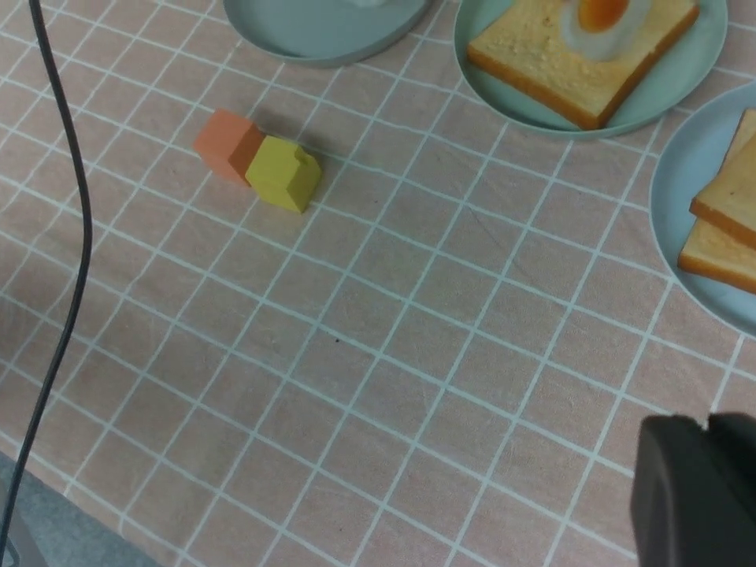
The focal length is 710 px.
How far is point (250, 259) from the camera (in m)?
0.506
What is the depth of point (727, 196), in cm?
41.6
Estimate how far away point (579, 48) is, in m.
0.486
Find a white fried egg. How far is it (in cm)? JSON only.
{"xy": [611, 30], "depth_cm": 47.4}
